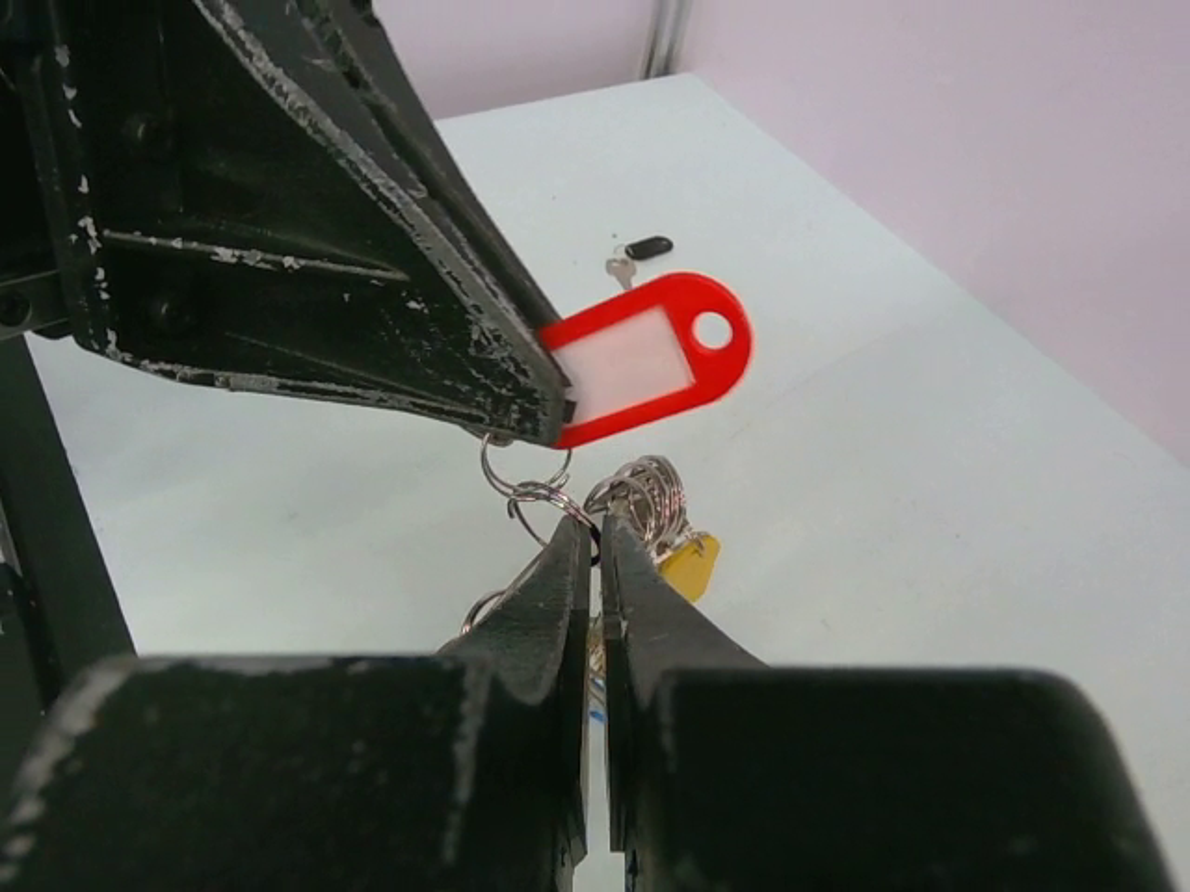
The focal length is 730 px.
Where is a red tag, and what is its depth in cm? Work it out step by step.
Pixel: (642, 363)
Opposite edges: (571, 377), (748, 319)
Span in pixels = √((748 - 571)² + (377 - 319)²) = 186 px
True span ≈ 3.3 cm
Depth = focal length × true span / span in pixels = 730 × 3.3 / 186 = 13.0 cm
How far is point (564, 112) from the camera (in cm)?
74.4
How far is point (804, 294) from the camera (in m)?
0.63
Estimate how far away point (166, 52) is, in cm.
11.5
